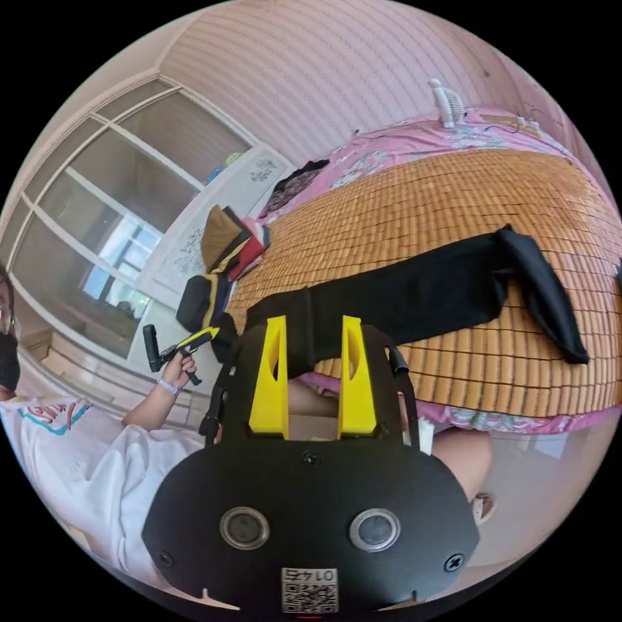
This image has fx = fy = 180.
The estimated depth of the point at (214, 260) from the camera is 89.3 cm.
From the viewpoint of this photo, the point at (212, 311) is 87.2 cm away.
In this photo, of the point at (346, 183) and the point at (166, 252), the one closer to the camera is the point at (346, 183).
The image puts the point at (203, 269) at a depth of 121.2 cm.
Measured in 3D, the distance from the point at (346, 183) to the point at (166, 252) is 128.5 cm.
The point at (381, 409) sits 6.2 cm from the camera.
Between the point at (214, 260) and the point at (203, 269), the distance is 43.3 cm.
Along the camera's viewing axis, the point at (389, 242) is 44.1 cm out.
